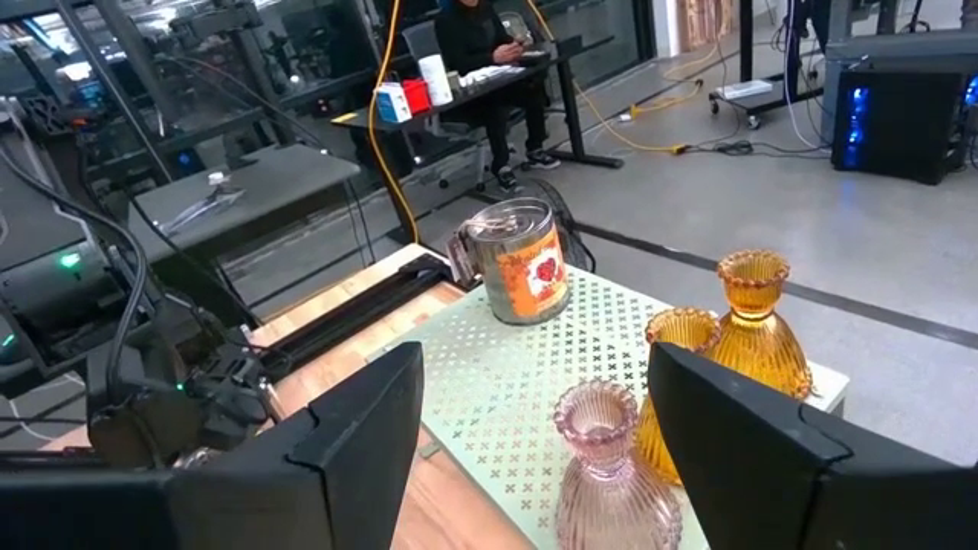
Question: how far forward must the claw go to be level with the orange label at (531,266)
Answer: That'd be 295 millimeters.

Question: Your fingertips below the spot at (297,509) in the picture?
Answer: No.

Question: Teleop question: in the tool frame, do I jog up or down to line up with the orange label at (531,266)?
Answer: Shift down.

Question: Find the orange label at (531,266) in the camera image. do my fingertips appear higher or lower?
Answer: The fingertips are lower in the camera image.

